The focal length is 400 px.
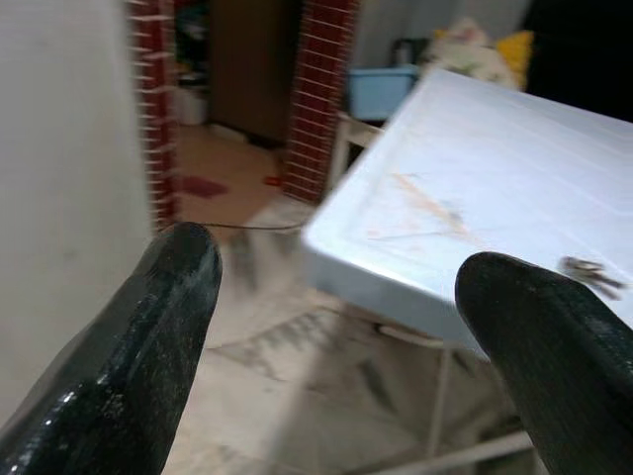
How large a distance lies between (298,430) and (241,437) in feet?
0.412

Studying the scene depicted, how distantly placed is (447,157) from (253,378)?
0.732 m

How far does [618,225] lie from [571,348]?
47.8 cm

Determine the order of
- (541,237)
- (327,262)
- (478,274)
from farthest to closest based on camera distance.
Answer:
(541,237) > (327,262) > (478,274)

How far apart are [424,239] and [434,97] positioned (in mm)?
548

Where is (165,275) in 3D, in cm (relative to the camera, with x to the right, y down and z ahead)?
(-2.8, 0.7, 7.3)

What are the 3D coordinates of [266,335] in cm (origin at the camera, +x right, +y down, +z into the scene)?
(-14.3, 26.3, 110.1)

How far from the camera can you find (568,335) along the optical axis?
0.066 m

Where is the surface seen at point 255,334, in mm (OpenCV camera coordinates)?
(-173, 260, 1097)

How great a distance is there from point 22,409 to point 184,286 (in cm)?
2.9

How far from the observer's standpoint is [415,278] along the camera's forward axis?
31.3cm

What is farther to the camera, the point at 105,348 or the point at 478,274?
the point at 478,274

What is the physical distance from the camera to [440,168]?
1.584ft

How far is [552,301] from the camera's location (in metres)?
0.072

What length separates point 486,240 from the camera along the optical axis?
37.1 centimetres

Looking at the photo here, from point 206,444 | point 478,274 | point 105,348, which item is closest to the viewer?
point 105,348

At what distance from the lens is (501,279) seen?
8.7 cm

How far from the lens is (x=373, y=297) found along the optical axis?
0.326 meters

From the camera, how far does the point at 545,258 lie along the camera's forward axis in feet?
1.187

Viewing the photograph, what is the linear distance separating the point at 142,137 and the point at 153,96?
69 mm

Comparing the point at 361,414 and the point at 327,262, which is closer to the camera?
the point at 327,262

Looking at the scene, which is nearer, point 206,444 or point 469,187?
point 469,187

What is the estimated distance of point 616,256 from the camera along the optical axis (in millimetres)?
385
